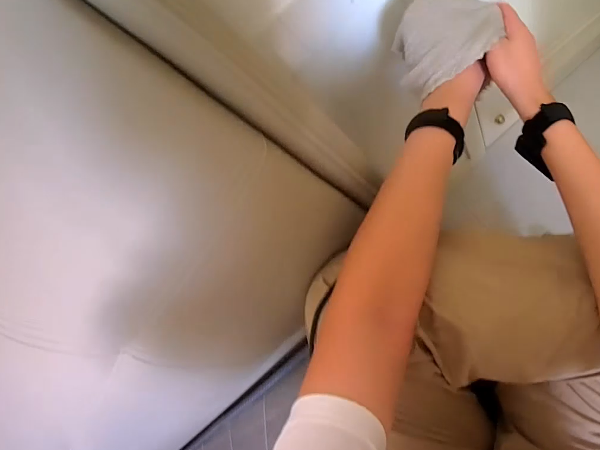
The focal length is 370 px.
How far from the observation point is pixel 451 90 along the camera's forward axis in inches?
14.54

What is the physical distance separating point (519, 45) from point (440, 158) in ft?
0.557

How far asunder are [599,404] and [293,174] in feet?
1.464

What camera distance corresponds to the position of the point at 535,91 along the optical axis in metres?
0.303

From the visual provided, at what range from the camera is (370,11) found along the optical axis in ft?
1.469

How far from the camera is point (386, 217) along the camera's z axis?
1.043 feet

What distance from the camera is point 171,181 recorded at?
261mm

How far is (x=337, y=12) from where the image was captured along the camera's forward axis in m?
0.427

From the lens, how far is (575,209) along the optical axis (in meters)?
0.281

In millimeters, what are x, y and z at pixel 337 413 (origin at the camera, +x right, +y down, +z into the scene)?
(18, 122, 215)

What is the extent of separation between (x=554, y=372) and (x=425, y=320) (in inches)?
6.27

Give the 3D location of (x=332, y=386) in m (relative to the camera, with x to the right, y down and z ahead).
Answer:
(0.019, 0.120, 0.253)

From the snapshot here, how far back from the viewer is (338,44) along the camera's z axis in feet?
1.527

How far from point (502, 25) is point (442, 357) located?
0.385 metres

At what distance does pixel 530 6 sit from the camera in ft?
1.790

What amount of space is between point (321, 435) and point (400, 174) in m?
0.242

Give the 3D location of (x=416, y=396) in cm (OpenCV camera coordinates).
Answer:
(13.2, 21.3, 39.8)
